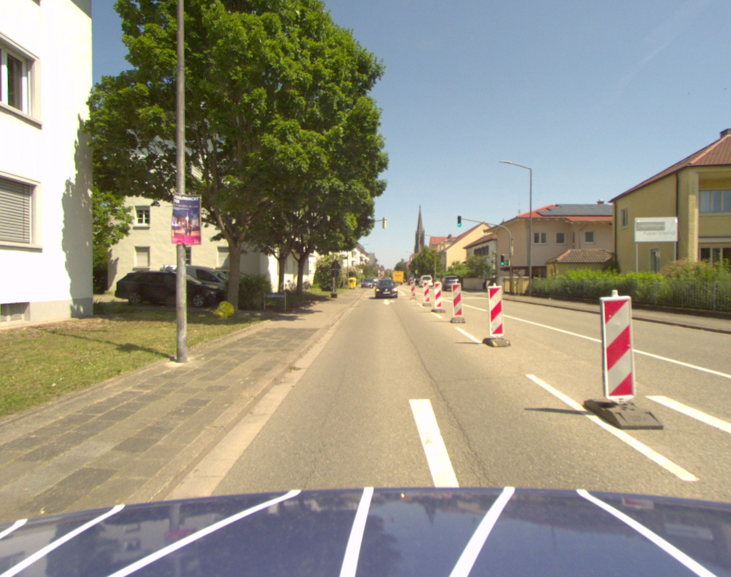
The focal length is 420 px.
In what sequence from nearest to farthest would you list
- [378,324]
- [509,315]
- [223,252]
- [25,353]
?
[25,353]
[378,324]
[509,315]
[223,252]

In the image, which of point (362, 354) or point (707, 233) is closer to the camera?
point (362, 354)

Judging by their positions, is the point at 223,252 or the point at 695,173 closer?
the point at 695,173

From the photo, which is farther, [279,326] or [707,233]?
[707,233]

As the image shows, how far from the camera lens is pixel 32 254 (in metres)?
9.92

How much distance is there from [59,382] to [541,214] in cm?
3818

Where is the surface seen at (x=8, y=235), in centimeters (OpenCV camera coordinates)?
(-809, -121, 947)

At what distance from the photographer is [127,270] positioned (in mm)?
30125

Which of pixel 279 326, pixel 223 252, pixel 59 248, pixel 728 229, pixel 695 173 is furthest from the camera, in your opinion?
pixel 223 252

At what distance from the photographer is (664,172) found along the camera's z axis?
26.5 meters

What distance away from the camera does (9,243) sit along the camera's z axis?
9.47 metres

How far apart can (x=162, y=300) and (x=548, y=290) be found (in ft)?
72.5

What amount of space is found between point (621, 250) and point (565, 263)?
153 inches

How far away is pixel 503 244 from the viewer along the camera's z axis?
4454 centimetres

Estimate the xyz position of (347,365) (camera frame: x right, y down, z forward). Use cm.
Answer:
(-34, 145, 788)

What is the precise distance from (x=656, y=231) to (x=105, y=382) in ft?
77.5

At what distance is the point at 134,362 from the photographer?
7.18 meters

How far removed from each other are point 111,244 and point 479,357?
85.7ft

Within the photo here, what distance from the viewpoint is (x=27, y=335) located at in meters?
9.19

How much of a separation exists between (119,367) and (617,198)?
1259 inches

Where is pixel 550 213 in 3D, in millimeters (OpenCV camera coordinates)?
(16813, -6870, 37485)

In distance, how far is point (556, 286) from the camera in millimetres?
25420

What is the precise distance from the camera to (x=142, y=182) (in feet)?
38.5
